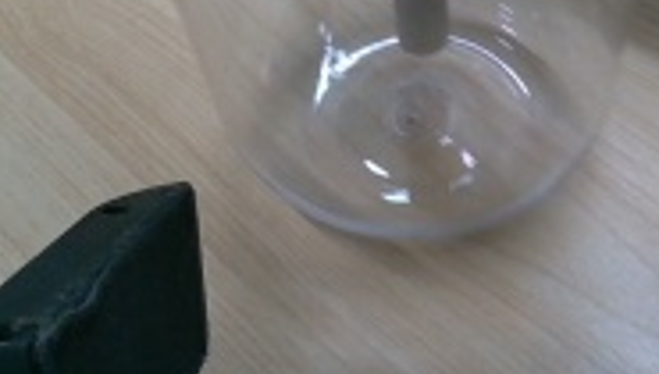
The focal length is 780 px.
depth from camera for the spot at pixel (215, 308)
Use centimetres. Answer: roughly 13.7 cm
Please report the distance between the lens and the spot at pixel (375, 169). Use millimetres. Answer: roughly 147 mm
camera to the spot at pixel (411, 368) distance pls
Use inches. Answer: roughly 4.9 in
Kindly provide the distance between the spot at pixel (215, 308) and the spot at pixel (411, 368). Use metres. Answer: roughly 0.036 m
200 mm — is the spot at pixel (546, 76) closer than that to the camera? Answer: yep
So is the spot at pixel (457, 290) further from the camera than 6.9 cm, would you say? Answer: yep
